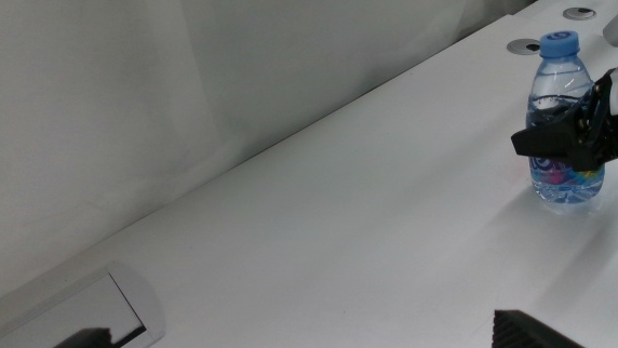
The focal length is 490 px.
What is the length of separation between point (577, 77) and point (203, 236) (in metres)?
0.400

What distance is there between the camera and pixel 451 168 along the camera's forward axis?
0.548 metres

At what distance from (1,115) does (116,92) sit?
10.1 centimetres

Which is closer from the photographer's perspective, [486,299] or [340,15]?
[486,299]

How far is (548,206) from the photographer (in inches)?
18.53

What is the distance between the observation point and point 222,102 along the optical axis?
584 millimetres

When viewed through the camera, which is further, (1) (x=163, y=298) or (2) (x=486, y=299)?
(1) (x=163, y=298)

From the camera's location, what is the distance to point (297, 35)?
61.6 centimetres

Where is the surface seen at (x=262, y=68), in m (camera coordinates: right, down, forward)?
(-0.058, -0.129, 0.602)

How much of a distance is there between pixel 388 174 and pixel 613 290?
249 millimetres

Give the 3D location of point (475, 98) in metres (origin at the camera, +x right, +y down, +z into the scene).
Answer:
(0.225, -0.101, 0.652)

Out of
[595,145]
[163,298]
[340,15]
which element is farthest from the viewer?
[340,15]

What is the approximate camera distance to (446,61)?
73.7cm

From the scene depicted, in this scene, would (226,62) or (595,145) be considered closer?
(595,145)

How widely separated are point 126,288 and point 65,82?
0.678 ft

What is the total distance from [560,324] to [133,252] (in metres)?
0.424

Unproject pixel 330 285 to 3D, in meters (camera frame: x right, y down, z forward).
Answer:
(0.020, 0.104, 0.455)

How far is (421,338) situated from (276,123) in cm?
36.4

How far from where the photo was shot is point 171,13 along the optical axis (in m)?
0.494

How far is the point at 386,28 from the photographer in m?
0.725

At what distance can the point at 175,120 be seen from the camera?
0.554 meters

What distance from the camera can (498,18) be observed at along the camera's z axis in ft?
2.908

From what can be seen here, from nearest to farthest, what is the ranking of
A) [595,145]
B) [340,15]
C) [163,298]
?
[595,145]
[163,298]
[340,15]
